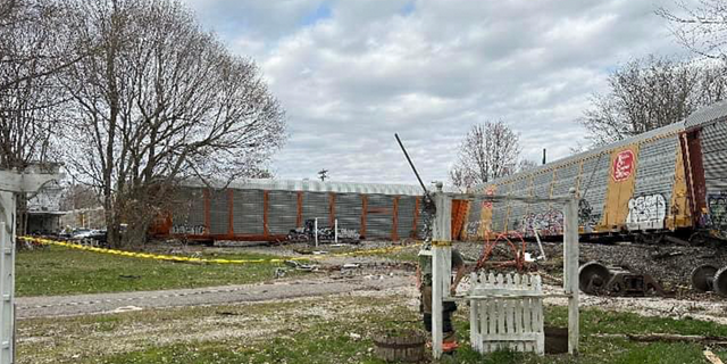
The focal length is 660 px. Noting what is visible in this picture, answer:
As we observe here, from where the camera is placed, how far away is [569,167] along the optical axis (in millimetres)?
27016

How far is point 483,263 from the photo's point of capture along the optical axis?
9.41 metres

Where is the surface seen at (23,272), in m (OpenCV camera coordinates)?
(-12.45, 3.30, 24.20)

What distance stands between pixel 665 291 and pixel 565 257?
826cm

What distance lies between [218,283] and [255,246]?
83.7 feet

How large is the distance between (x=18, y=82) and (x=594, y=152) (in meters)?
20.9

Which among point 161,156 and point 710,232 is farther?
point 161,156

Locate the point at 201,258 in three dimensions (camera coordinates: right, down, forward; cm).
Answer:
(-795, 376, 3247)

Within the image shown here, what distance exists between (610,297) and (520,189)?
16.9 metres

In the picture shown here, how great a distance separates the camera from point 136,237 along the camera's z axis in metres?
39.8

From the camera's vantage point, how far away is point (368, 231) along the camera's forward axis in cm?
5262

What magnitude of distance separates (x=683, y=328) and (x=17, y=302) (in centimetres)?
1609

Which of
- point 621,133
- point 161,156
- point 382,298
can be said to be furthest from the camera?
point 621,133

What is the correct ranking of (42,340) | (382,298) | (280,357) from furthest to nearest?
(382,298)
(42,340)
(280,357)

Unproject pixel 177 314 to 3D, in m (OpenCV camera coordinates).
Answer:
(-4.03, 2.87, 14.34)

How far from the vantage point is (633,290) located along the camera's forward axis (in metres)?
16.2

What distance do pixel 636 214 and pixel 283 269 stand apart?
42.9ft

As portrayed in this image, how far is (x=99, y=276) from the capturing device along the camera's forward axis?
23.2 m

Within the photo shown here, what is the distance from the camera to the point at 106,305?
16.6 m

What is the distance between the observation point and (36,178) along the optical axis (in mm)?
4586

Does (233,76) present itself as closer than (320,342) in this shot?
No

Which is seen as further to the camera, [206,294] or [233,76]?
[233,76]

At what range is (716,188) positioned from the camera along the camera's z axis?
17.6 metres
